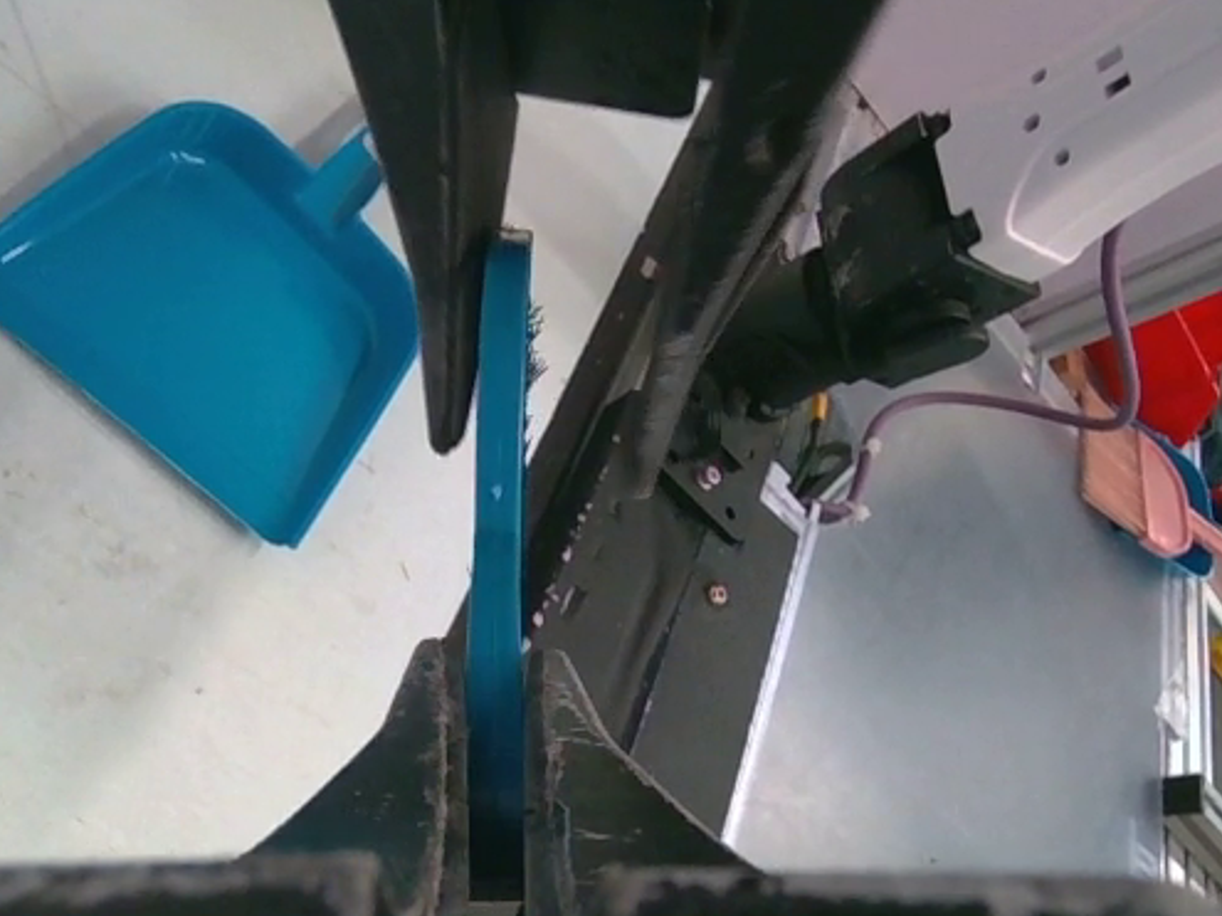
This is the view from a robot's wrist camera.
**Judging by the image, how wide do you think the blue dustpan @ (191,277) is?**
0.120 metres.

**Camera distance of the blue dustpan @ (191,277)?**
0.351 metres.

